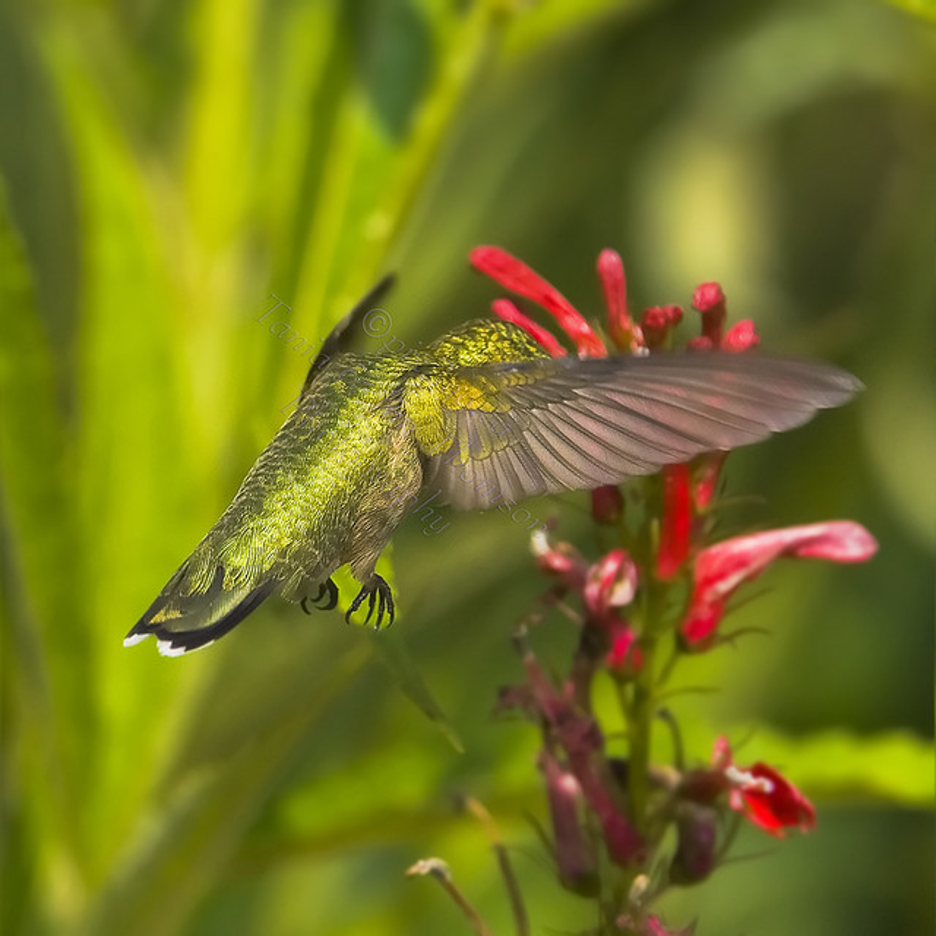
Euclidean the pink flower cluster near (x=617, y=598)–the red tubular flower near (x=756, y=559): 21 millimeters
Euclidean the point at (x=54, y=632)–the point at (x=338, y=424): 49 millimeters
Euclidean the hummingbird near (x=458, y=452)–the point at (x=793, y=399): 47 millimeters
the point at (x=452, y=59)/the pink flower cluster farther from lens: the point at (x=452, y=59)
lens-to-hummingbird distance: 257 millimeters
